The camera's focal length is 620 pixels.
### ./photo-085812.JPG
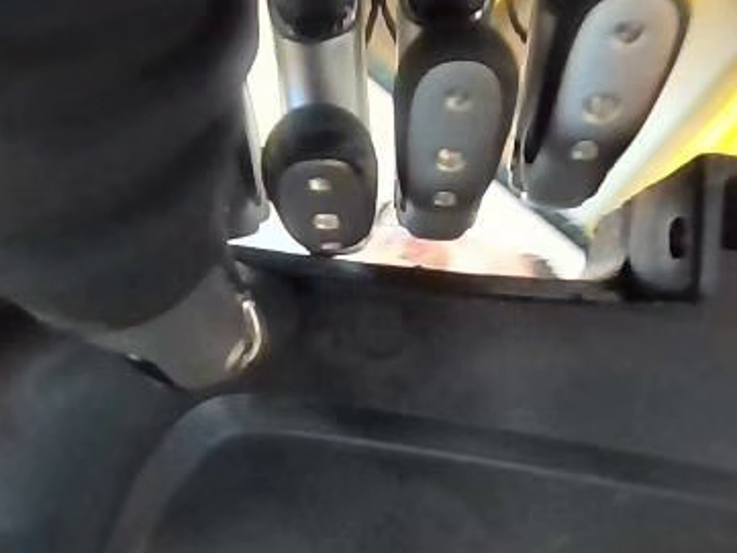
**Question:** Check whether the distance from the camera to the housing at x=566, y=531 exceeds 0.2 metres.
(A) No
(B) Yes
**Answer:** A

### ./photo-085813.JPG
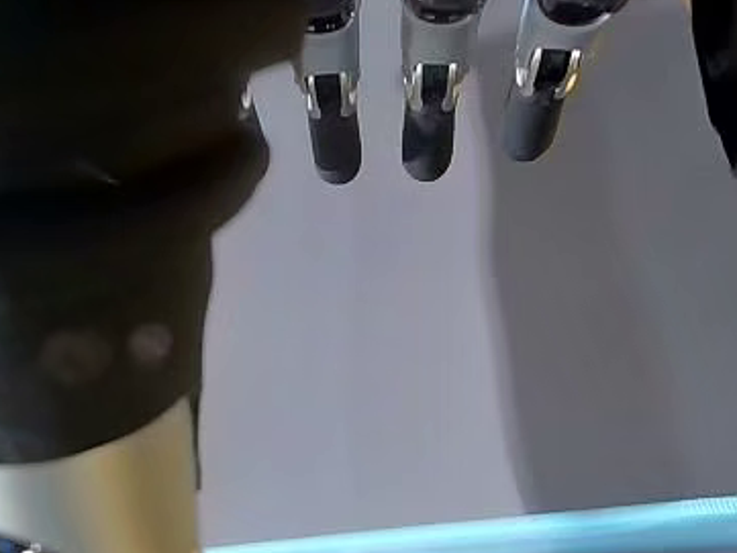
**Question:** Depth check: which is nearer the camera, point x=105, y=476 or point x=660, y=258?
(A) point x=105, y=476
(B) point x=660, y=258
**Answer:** A

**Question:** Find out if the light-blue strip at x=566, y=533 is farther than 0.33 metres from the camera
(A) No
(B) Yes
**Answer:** B

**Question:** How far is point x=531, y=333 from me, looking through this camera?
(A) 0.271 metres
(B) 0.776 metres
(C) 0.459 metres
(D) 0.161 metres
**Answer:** B

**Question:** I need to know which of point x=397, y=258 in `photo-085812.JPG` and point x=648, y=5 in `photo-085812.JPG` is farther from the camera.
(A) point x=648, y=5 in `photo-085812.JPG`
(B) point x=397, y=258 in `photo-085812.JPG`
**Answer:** B

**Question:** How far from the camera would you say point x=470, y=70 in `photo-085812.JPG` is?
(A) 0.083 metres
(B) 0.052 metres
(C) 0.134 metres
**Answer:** A

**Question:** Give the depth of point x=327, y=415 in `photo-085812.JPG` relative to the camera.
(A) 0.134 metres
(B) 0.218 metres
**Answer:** A

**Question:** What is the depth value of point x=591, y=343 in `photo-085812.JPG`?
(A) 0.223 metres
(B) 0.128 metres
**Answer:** B

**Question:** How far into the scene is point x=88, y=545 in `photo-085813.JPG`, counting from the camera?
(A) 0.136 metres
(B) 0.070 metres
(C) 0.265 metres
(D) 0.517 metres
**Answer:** B

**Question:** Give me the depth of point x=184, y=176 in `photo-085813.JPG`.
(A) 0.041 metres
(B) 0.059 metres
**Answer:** B

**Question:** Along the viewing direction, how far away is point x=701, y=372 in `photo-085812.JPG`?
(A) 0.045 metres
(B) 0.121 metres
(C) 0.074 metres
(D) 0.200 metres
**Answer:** B

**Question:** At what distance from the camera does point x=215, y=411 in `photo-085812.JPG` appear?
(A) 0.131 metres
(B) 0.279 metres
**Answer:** A

